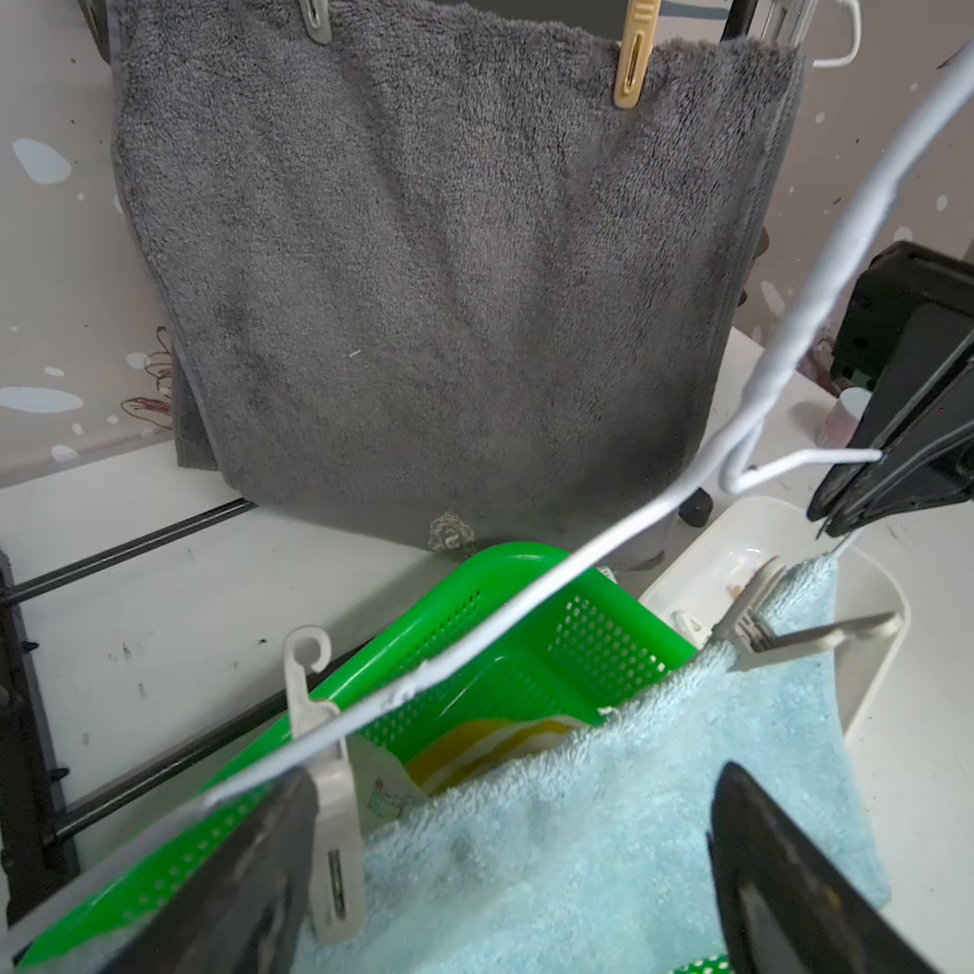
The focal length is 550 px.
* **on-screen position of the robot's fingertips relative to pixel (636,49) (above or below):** below
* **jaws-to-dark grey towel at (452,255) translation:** 37 millimeters left / 49 millimeters up / 302 millimeters forward
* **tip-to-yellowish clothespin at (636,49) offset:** 61 millimeters right / 141 millimeters up / 261 millimeters forward
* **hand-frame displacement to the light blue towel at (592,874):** 32 millimeters right / 141 millimeters down / 64 millimeters forward
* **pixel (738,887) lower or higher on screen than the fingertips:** lower
